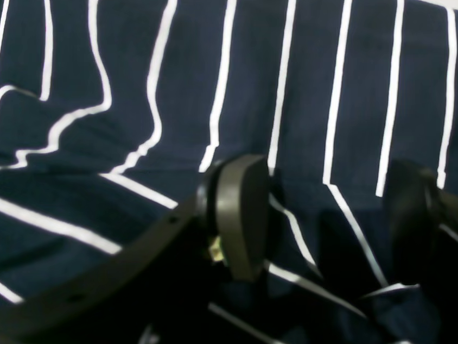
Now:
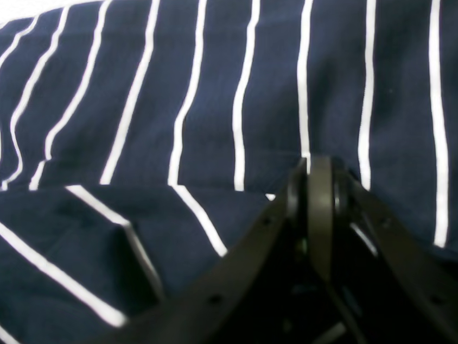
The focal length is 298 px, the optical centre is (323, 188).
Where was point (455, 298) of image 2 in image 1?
on the gripper
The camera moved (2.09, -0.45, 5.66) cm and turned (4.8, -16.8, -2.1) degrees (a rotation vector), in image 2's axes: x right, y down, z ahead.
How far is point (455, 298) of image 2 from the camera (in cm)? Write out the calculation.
In image 1: it moves with the camera, so can't triangulate
Depth by eye ≈ 5.8 cm
